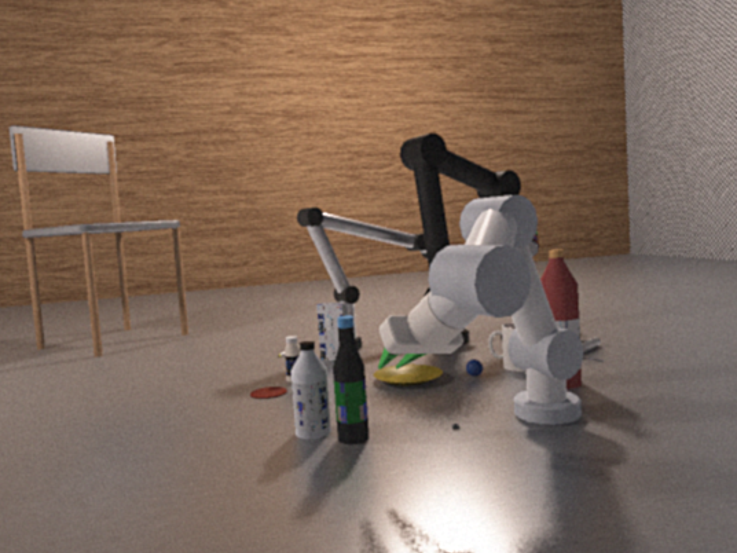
From the camera's viewpoint, is the box @ (329, 328) closer in than the bottle @ (349, 387)? Yes or no?

No.

How far apart, point to point, are the box @ (329, 328) and the bottle @ (349, 387), in metres?

0.67

Is the plate @ (409, 374) less than 2m from the camera? Yes or no?

Yes.

